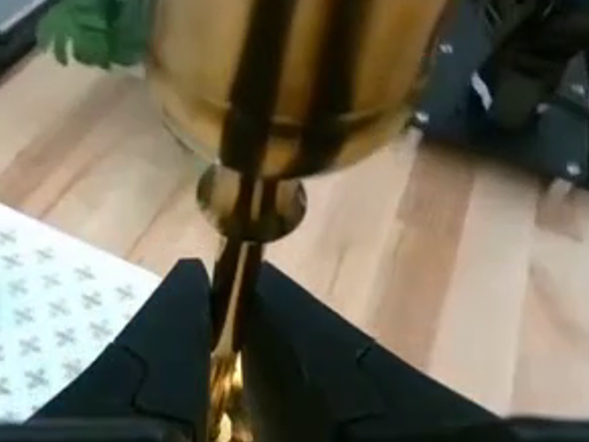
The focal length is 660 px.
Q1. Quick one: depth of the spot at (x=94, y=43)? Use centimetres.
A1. That's 42.0 cm.

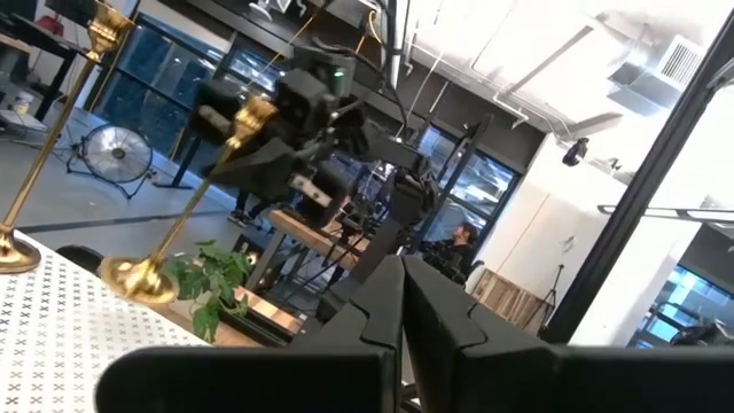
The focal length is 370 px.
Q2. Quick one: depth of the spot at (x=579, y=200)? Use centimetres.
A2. That's 339.4 cm.

